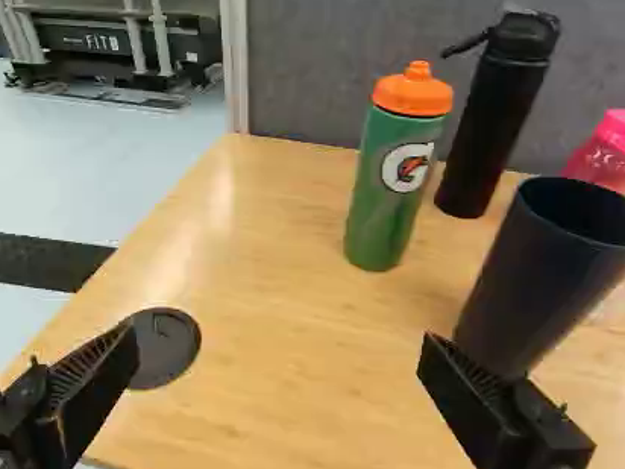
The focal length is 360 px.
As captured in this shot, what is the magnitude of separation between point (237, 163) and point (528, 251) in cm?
48.5

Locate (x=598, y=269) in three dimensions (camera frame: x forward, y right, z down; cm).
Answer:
(24.6, 18.2, 2.3)

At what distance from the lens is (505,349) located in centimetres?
31.4

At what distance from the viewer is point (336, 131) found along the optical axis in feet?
2.381

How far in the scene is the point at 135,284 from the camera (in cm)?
38.8

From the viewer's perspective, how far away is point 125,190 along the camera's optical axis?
1.814 metres

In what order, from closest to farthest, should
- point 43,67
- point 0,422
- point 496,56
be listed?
1. point 0,422
2. point 496,56
3. point 43,67

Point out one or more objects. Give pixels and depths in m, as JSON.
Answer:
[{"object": "green bottle", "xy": [396, 185], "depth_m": 0.369}, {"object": "tall black bottle", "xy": [499, 110], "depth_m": 0.463}, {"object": "bare tabletop", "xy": [285, 407], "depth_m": 0.297}, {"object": "black cup", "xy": [551, 276], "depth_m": 0.260}]

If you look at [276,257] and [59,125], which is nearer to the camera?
[276,257]

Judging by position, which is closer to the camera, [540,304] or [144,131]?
[540,304]

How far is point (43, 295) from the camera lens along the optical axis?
1228 millimetres

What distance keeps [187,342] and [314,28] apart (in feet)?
1.814

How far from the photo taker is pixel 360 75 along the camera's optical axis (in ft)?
2.170

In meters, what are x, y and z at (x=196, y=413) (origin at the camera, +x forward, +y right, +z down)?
(0.283, -0.096, 0.148)

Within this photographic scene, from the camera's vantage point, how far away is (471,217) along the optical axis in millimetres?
555

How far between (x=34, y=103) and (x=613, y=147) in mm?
3460

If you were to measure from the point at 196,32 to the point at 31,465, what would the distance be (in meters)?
2.956

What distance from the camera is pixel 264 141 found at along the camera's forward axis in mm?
713
